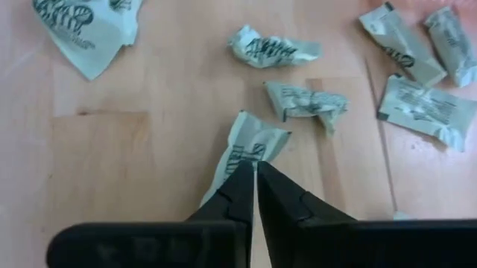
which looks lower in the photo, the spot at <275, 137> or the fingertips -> the fingertips
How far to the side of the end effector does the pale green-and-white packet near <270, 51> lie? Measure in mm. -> right: 8
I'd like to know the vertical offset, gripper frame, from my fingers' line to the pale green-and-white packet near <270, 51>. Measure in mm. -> up: 51
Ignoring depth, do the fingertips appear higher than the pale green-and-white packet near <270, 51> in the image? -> no
